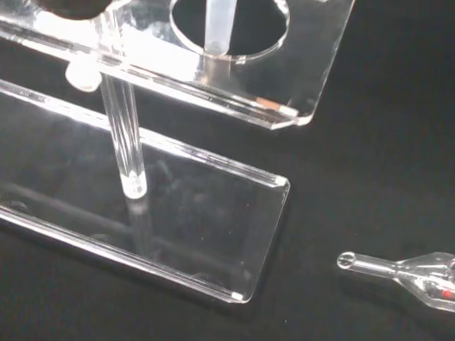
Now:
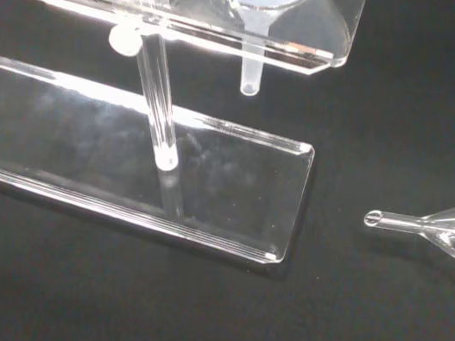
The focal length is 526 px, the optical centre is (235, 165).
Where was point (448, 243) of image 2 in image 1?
[423, 289]
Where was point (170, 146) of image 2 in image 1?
[138, 174]
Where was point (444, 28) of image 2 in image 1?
[431, 60]
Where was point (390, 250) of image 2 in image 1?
[362, 295]
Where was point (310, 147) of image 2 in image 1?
[285, 180]
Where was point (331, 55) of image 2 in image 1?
[295, 113]
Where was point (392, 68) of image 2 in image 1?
[375, 100]
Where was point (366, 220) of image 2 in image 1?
[339, 262]
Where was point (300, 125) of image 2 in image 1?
[277, 156]
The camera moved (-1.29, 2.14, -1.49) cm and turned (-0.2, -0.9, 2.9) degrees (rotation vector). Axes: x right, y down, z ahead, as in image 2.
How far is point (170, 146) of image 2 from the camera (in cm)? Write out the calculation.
Same point in image 1: (138, 174)
Lens distortion: small
Corrected for the turn = (138, 174) rotated by (0.2, 0.9, -2.9) degrees = (147, 177)
Parallax in y = 177 − 146 = 31 px
Pixels from centre = 177 − 165 = 12 px
Depth = (focal length × move down − pixels from centre × move ahead) / parallax = (526 × 2.14 − 12 × (-1.49)) / 31 = (1125.64 − (-17.88)) / 31 = 1143.52 / 31 = 36.9 cm
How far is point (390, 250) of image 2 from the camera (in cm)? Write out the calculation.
Same point in image 1: (362, 295)
Lens distortion: small
Corrected for the turn = (362, 295) rotated by (0.2, 0.9, -2.9) degrees = (377, 287)
Parallax in y = 287 − 250 = 37 px
Pixels from centre = 287 − 165 = 122 px
Depth = (focal length × move down − pixels from centre × move ahead) / parallax = (526 × 2.14 − 122 × (-1.49)) / 37 = (1125.64 − (-181.78)) / 37 = 1307.42 / 37 = 35.3 cm
